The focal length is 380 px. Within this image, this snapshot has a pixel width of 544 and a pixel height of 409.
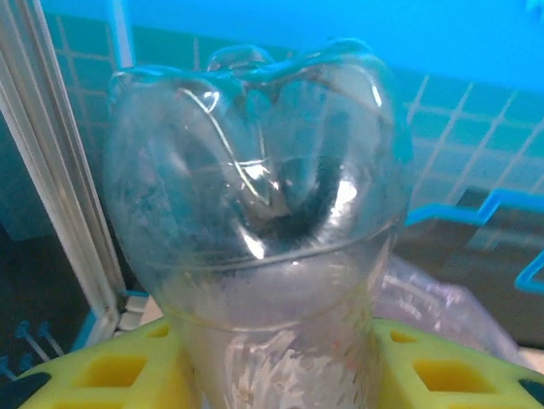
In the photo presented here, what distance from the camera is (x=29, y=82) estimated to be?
0.310 metres

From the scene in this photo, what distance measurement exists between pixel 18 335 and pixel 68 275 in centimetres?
9.2

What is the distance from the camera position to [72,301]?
1.612 feet

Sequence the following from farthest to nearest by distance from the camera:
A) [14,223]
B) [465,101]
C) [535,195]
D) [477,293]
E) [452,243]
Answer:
[477,293]
[452,243]
[535,195]
[14,223]
[465,101]

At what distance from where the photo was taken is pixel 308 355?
0.215 feet

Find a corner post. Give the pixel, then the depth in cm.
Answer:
[46,160], 35.8 cm

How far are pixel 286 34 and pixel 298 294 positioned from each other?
26.7 cm

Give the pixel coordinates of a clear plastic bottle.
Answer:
(259,189)

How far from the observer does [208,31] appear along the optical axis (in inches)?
11.43

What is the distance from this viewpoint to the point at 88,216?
0.437 meters

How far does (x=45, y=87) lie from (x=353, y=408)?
13.96 inches

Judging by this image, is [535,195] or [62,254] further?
[62,254]

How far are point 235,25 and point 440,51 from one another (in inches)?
6.26

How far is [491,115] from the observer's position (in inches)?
12.53

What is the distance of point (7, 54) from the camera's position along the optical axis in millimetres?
287

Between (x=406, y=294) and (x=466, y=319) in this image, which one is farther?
(x=406, y=294)

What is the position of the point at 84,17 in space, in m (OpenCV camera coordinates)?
(-0.146, -0.145, 0.291)

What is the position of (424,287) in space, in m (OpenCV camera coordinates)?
(0.118, 0.064, 0.291)

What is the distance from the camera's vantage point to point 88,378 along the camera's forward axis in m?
0.064
